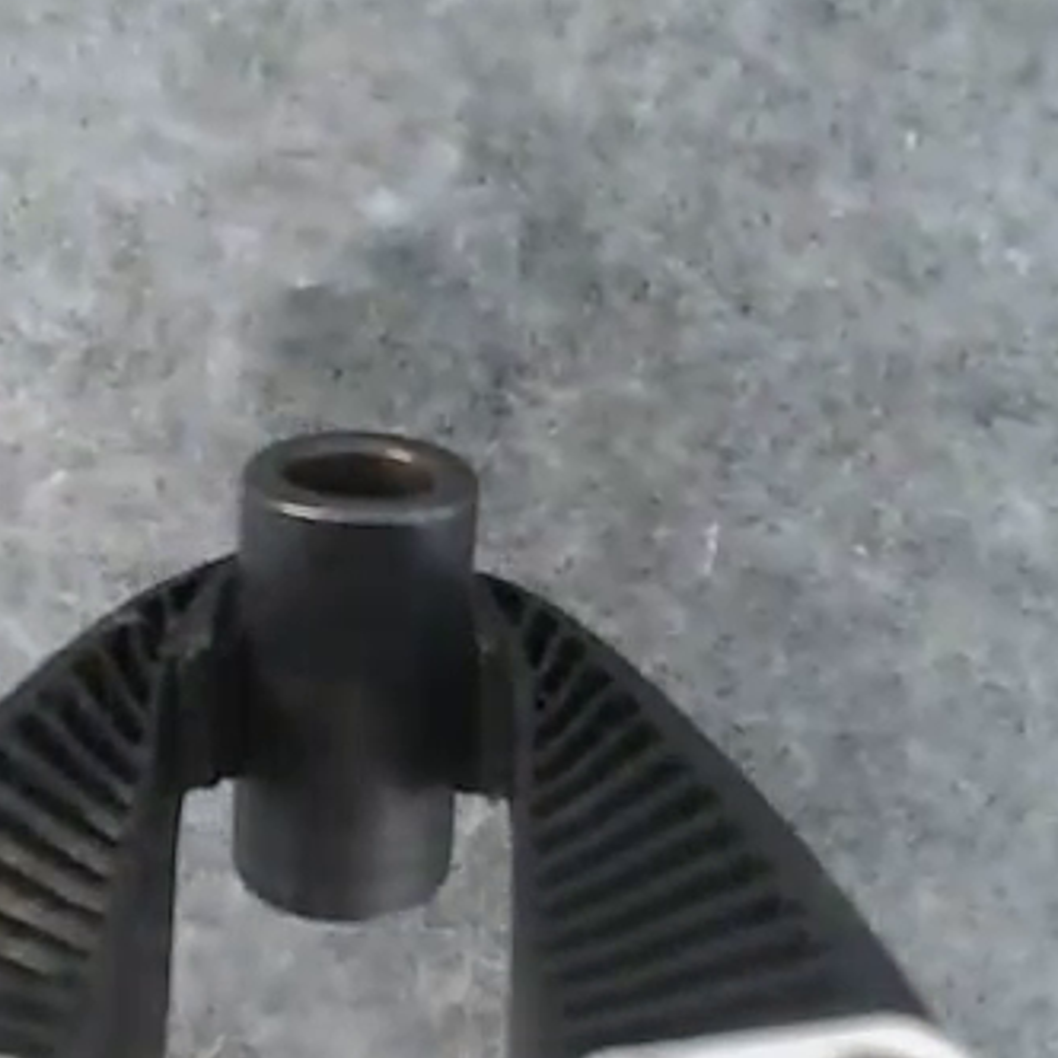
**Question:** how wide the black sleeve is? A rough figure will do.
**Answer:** 2 centimetres

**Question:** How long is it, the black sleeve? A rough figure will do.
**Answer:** 4 centimetres

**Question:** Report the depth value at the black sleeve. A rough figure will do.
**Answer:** 11 centimetres

